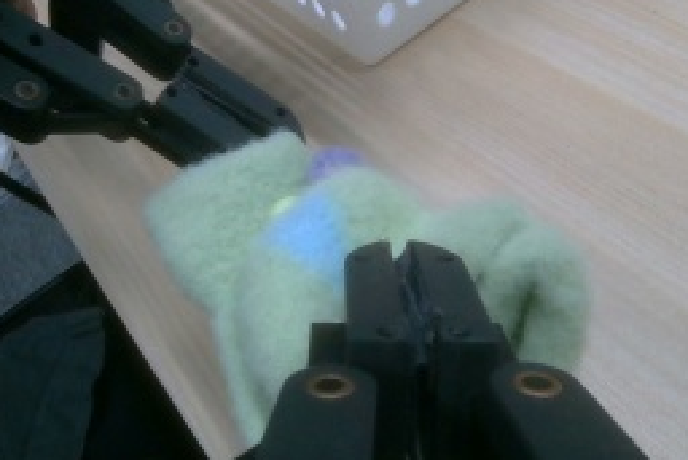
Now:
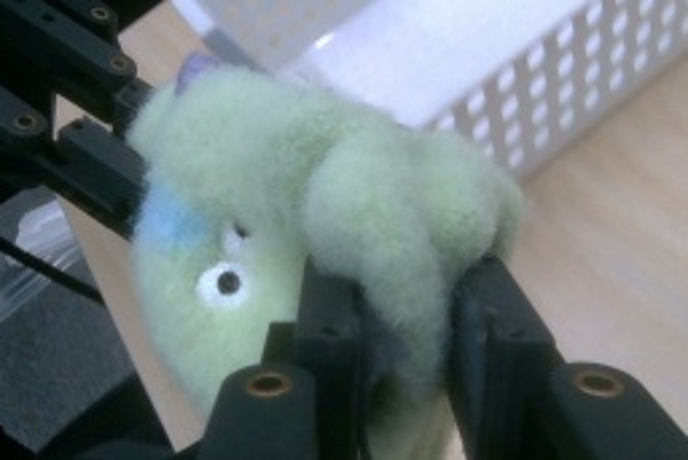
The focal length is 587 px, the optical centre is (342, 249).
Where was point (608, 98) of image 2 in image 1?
out of view
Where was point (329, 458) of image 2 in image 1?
on the gripper
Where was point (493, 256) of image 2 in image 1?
on the gripper
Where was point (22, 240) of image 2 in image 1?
out of view
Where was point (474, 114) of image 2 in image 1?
out of view
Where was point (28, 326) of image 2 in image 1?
out of view
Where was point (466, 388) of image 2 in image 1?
on the gripper
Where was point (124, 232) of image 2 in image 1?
moved
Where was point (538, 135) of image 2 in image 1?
out of view
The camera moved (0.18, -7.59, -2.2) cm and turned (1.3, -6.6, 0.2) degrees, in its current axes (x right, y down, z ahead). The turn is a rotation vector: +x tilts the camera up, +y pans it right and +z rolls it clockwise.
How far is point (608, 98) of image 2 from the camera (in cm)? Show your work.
Match in image 1: out of view, so can't triangulate
Depth by eye ≈ 26.5 cm
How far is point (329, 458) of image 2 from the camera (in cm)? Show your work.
Match in image 1: it moves with the camera, so can't triangulate
Depth by eye ≈ 7.3 cm
